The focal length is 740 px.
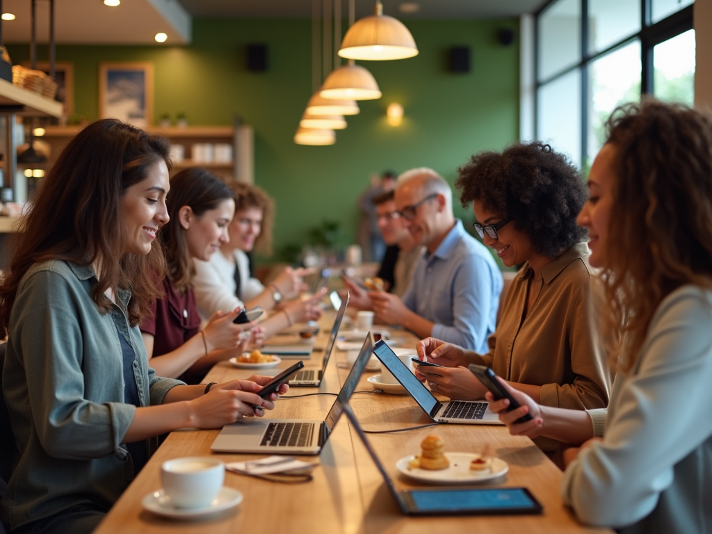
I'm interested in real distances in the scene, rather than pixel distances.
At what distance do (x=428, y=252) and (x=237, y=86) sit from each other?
229 inches

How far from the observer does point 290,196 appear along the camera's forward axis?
9.16 m

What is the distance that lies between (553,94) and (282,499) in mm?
8333

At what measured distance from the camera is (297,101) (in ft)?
29.9

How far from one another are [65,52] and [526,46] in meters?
5.54

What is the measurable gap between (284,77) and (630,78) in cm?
424

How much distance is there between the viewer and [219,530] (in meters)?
1.18

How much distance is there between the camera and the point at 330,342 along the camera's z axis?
8.38ft

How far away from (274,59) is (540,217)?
7447 mm

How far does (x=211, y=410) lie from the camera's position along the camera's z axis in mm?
1739

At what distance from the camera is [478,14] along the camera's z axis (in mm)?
8914

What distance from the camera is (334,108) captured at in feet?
16.6

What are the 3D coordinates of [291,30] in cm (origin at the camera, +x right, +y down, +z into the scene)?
(-79, -290, 902)

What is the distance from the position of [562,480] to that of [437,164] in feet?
26.6

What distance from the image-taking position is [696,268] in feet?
4.13

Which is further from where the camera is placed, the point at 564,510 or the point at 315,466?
the point at 315,466

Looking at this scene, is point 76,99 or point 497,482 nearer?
point 497,482

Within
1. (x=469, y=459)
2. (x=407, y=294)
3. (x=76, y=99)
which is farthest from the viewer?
(x=76, y=99)

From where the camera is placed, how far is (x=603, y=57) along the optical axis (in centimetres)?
730

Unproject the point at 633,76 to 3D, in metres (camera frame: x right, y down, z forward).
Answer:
(2.40, -1.66, 6.40)

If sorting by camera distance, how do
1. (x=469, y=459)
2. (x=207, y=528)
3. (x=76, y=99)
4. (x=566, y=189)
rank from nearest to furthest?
(x=207, y=528) → (x=469, y=459) → (x=566, y=189) → (x=76, y=99)

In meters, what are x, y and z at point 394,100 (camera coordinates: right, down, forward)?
(0.48, -2.07, 9.16)
